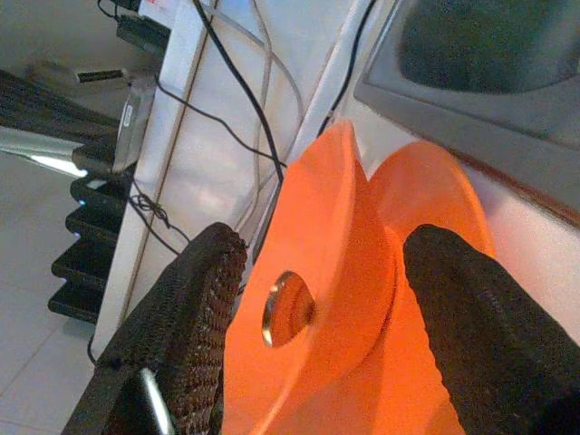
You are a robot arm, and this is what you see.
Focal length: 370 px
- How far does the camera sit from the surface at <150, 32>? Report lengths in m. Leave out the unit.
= 0.511
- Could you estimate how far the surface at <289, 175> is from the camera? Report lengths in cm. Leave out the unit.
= 29.5
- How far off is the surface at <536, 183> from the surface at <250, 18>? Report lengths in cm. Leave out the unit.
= 42.6
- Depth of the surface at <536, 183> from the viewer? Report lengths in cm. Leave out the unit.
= 13.6
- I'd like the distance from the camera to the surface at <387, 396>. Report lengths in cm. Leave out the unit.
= 16.2
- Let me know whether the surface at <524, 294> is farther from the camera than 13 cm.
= No
